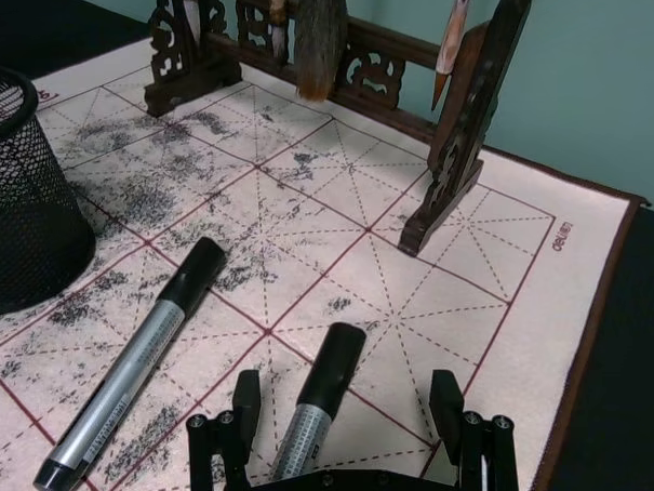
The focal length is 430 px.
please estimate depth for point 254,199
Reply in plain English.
The distance from the camera to point 254,199 is 29.3 cm.
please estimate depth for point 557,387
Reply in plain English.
The distance from the camera to point 557,387 is 21.1 cm.
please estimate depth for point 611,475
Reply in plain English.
The distance from the camera to point 611,475 is 18.2 cm.
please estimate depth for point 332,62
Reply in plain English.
The distance from the camera to point 332,62 is 25.7 cm.
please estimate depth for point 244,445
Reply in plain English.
The distance from the camera to point 244,445 is 13.2 cm.
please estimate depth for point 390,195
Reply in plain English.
The distance from the camera to point 390,195 is 30.7 cm.
